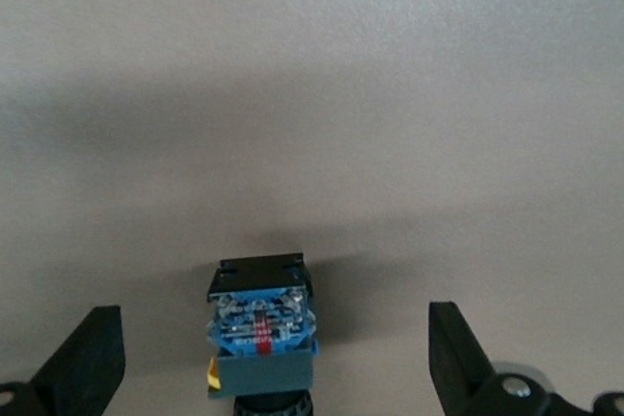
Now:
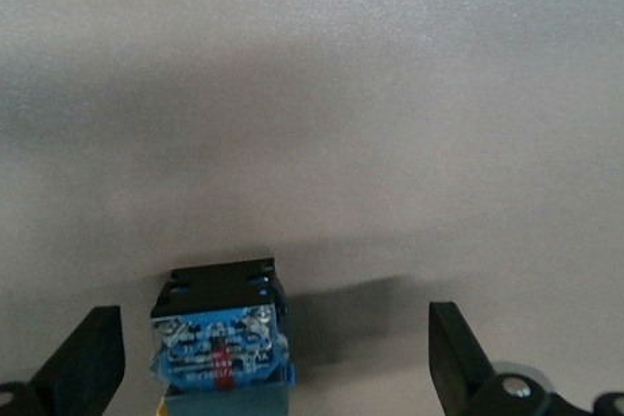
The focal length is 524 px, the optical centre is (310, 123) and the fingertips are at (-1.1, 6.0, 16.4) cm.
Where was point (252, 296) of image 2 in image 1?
[288, 280]
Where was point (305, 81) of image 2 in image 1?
[323, 97]
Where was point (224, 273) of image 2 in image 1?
[264, 263]
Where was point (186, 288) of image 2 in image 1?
[234, 273]
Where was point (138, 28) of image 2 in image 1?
[168, 56]
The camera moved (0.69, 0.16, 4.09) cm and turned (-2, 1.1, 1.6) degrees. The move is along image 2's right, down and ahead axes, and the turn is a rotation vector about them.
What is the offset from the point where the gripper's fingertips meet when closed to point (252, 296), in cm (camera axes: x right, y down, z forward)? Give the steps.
Same point in image 1: (288, 280)
Lens distortion: small
With the camera's turn undone = (288, 280) rotated by (2, -1.1, -1.6) degrees = (282, 261)
Disparity in y = 261 - 296 = -35 px
Pixels from centre = 261 - 123 = 138 px
Depth = (focal length · move down - pixels from centre · move ahead) / disparity = (524 · 0.16 - 138 · 4.09) / (-35) = (83.84 - 564.42) / (-35) = -480.58 / (-35) = 13.7 cm
Right of the camera = (x - centre x) · depth / focal length = (252 - 310) · 13.7 / 524 = -1.5 cm
Down from the camera = (y - centre y) · depth / focal length = (296 - 123) · 13.7 / 524 = 4.5 cm
Offset = (right, down, depth) - fingertips = (-1.5, 4.5, 13.7) - (-1.1, 6.0, 16.4) = (-0.4, -1.5, -2.7) cm
Would the fingertips close on that exact spot? maybe
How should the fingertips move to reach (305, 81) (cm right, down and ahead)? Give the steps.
Same point in image 1: (323, 97)
Lens distortion: small
With the camera's turn undone = (323, 97) rotated by (2, -1.1, -1.6) degrees = (312, 78)
Disparity in x = 312 - 305 = 7 px, too small to triangulate
Depth ≈ 15.0 cm
Right of the camera = (x - centre x) · depth / focal length = (305 - 310) · 15.0 / 524 = -0.1 cm
Down from the camera = (y - centre y) · depth / focal length = (81 - 123) · 15.0 / 524 = -1.2 cm
Offset = (right, down, depth) - fingertips = (-0.1, -1.2, 15.0) - (-1.1, 6.0, 16.4) = (1.0, -7.2, -1.4) cm
Would the fingertips close on that exact spot? no
